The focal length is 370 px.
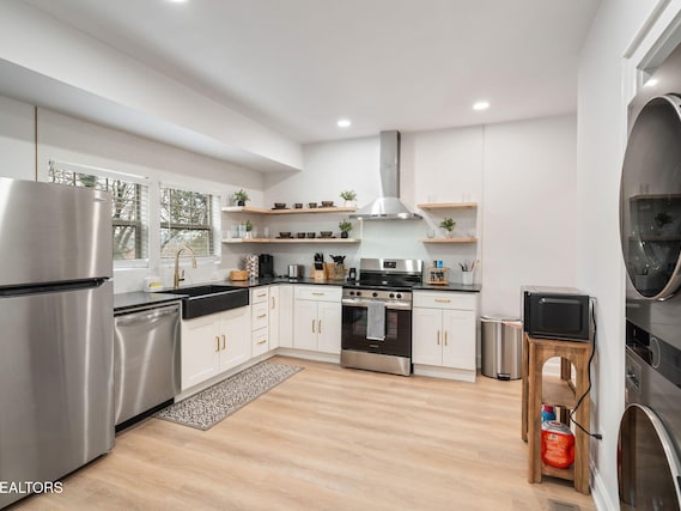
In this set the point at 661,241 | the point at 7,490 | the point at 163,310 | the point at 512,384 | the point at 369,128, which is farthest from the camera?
the point at 369,128

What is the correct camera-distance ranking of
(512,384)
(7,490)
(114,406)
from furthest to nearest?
1. (512,384)
2. (114,406)
3. (7,490)

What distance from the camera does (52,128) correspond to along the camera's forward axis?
2816 mm

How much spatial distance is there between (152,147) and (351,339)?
113 inches

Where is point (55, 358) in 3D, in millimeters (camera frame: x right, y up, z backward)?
(-1590, -575, -2074)

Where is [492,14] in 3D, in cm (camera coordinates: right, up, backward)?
(92, 145, -226)

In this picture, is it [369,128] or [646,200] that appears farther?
[369,128]

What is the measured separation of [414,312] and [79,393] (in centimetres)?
295

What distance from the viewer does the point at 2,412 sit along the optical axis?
6.09ft

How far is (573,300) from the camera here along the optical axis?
80.5 inches

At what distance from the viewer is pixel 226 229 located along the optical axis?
4719mm

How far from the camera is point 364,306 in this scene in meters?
4.14

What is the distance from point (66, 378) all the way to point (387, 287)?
9.41 ft

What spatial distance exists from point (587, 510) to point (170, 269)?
12.4 feet

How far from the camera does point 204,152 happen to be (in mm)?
4117

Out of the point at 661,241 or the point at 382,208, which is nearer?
the point at 661,241

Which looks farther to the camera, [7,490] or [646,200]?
[7,490]

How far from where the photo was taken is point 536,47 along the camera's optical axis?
263cm

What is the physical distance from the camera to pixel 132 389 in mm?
2749

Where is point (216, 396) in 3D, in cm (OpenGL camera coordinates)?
(-112, -127, -336)

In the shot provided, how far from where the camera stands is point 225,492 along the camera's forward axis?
2.06 metres

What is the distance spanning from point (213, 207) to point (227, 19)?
8.39 feet

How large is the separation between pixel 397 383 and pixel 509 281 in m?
1.73
